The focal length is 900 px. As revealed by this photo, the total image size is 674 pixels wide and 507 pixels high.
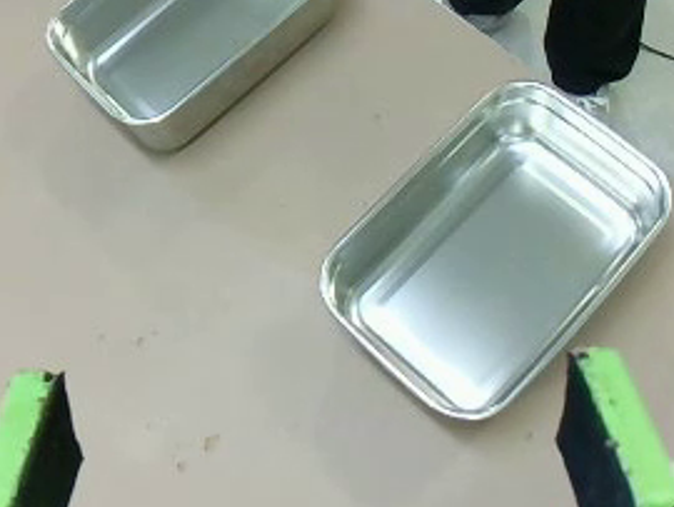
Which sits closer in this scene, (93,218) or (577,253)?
(577,253)

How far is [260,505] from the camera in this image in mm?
500

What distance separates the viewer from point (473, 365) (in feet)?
1.69

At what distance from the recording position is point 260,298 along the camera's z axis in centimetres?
54.8

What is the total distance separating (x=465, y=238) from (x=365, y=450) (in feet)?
0.46

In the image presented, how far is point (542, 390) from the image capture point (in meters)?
0.51

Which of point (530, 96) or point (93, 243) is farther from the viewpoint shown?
point (93, 243)

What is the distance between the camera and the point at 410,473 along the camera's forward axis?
1.633 ft

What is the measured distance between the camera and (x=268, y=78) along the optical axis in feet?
1.98

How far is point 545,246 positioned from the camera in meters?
0.54

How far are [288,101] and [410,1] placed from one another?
0.11 meters

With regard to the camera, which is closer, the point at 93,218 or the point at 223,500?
the point at 223,500

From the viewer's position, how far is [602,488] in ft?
0.39

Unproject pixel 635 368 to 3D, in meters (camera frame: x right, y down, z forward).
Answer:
(0.172, 0.069, 0.503)

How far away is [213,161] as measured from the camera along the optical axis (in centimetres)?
58.8

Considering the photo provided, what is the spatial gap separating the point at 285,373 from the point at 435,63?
0.23m

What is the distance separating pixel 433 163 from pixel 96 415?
0.25 m

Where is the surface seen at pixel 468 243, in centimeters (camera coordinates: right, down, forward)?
(7.9, -0.5, 54.2)

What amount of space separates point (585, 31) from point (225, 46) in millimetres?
870

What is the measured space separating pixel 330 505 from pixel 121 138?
0.934 feet

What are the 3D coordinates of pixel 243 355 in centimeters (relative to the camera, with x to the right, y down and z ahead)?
(-5.5, 6.2, 53.5)
